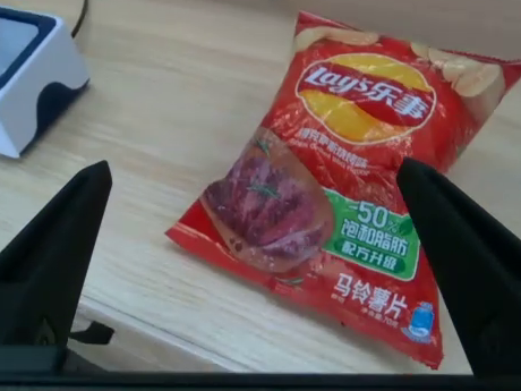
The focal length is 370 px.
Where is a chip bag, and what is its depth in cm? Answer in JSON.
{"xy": [300, 222], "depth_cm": 21.6}
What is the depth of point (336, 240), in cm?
20.8
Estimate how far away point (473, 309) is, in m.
0.09
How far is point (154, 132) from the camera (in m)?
0.34
